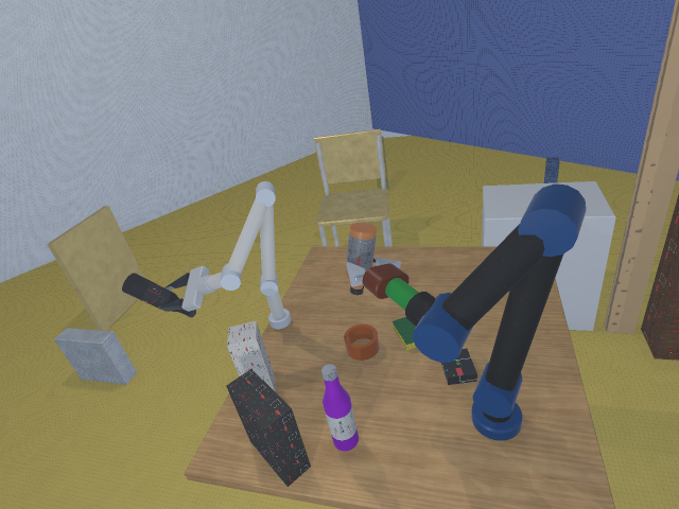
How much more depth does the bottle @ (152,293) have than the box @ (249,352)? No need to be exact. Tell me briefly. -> 17 centimetres farther.
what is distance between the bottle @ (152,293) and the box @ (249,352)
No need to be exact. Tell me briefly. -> Somewhere around 38 centimetres.
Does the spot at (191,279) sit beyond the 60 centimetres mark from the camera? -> yes
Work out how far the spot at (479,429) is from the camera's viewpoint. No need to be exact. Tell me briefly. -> Estimated at 95 centimetres.
